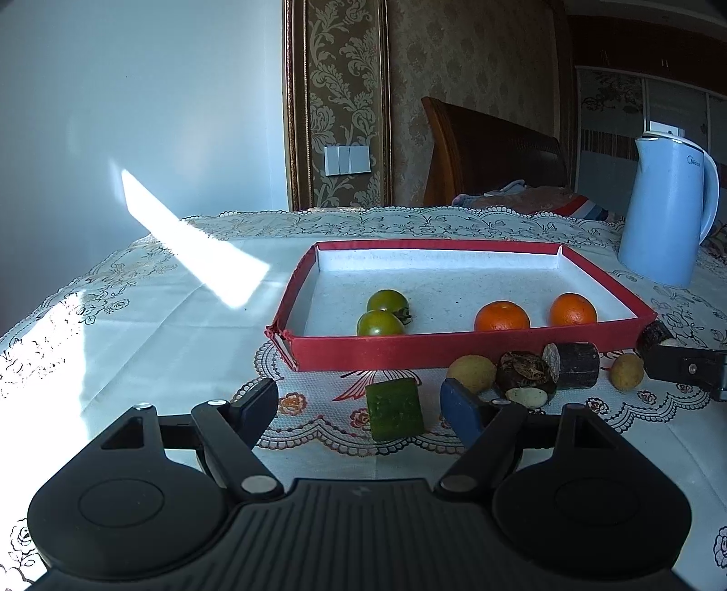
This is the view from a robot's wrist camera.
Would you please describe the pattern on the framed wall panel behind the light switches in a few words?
Pale, scrolling leafy floral pattern
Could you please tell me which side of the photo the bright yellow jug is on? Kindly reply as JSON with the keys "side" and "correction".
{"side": "right", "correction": "The jug is light blue, not bright yellow."}
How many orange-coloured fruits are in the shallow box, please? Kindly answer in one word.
Two
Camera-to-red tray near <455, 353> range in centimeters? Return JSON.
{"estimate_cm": 21.7}
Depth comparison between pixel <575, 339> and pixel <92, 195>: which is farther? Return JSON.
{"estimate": "pixel <92, 195>"}
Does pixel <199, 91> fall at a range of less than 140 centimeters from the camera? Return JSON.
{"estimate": true}
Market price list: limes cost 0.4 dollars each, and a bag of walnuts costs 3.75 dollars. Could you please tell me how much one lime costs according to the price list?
One lime costs 0.4 dollars.
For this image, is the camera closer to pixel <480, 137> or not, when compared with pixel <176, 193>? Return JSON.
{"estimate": false}
